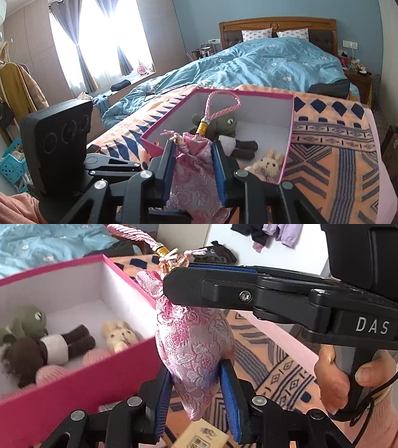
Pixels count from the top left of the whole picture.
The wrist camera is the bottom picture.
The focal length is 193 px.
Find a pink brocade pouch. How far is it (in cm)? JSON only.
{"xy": [193, 342], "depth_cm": 10.4}
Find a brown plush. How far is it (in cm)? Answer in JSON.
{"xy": [49, 345], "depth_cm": 20.8}
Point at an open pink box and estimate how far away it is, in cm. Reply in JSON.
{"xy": [49, 386], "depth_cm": 12.1}
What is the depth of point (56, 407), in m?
0.138
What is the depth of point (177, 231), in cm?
213.3
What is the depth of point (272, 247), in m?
1.422
